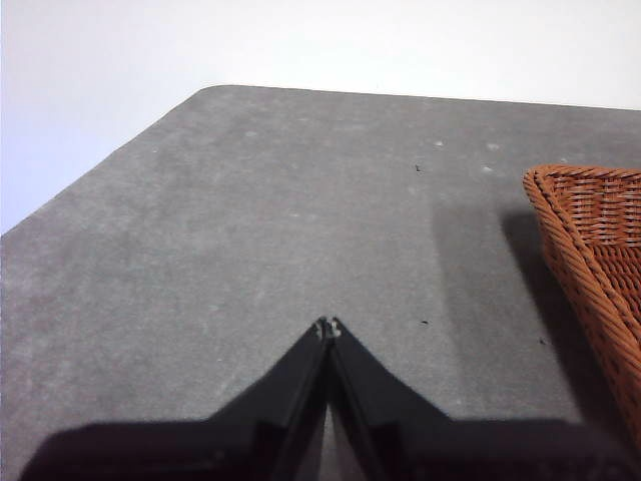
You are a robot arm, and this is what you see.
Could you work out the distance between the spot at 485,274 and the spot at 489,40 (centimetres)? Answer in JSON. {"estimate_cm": 48.6}
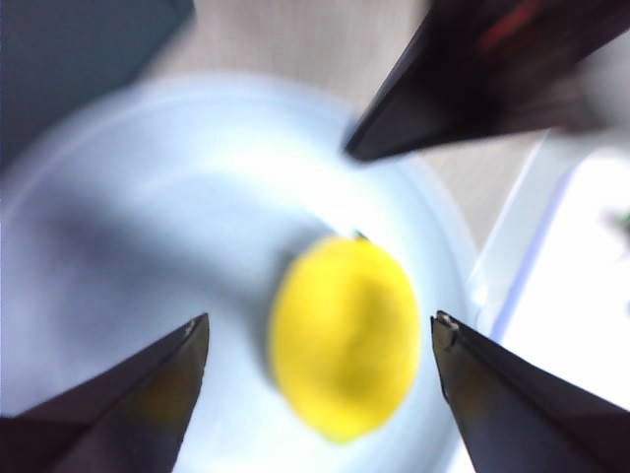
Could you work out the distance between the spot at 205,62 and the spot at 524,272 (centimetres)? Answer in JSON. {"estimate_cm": 27.7}
